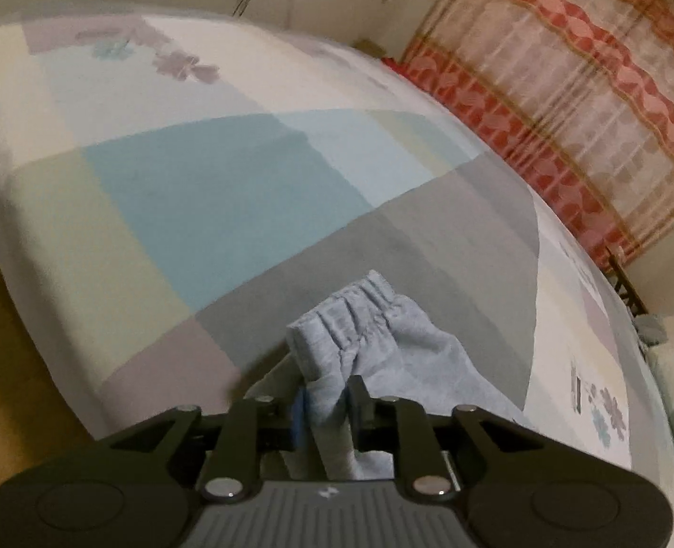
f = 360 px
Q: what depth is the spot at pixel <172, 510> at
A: roughly 4.8 centimeters
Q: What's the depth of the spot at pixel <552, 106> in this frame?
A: roughly 182.5 centimeters
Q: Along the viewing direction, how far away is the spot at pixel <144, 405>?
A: roughly 12.8 centimeters
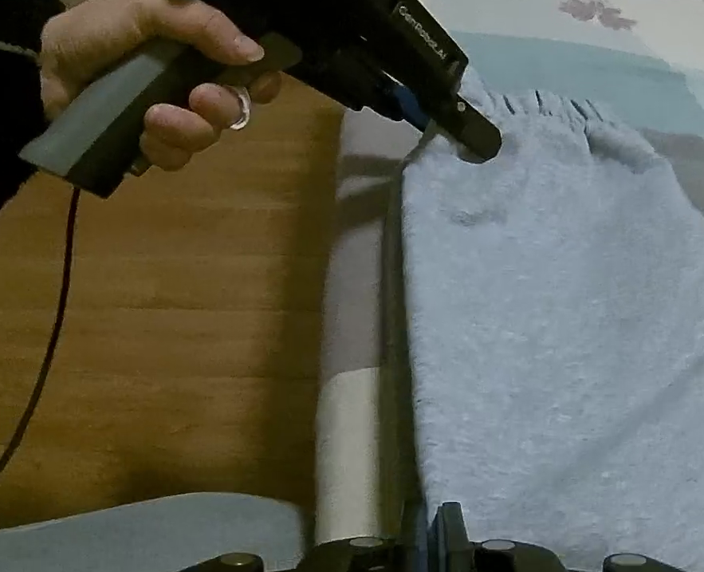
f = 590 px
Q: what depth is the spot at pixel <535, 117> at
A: roughly 33.3 centimeters
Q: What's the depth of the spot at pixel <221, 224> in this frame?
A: roughly 110.3 centimeters
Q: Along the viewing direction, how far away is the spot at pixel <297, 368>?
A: roughly 86.2 centimeters
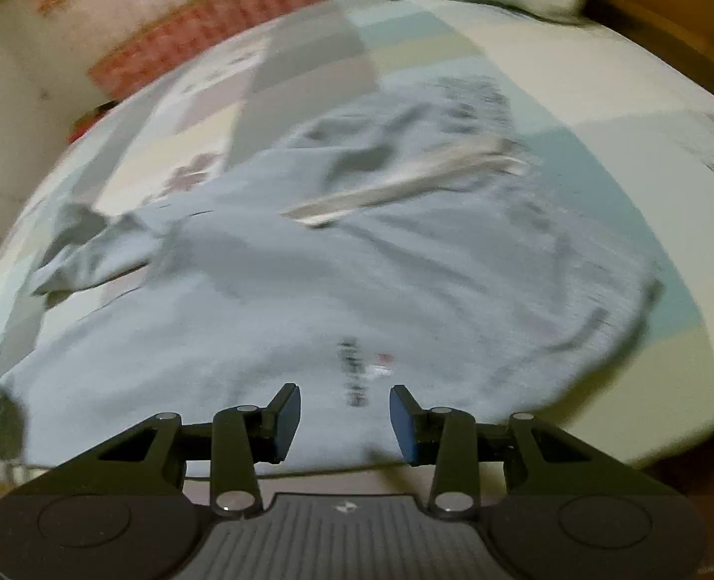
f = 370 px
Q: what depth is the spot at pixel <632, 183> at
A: roughly 25.2 centimeters
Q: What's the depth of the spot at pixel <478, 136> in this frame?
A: roughly 29.7 centimeters
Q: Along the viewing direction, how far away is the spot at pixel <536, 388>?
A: roughly 19.0 centimeters
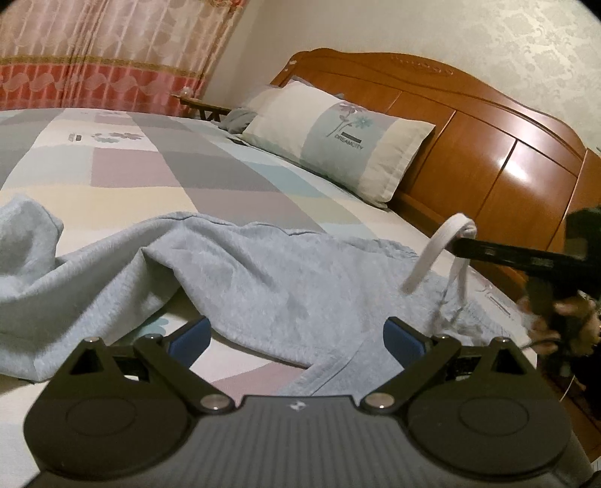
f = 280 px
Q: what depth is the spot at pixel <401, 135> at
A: roughly 79.1 centimeters
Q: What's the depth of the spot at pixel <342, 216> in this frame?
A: roughly 64.6 centimeters
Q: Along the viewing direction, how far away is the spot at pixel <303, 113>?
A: roughly 90.8 centimeters
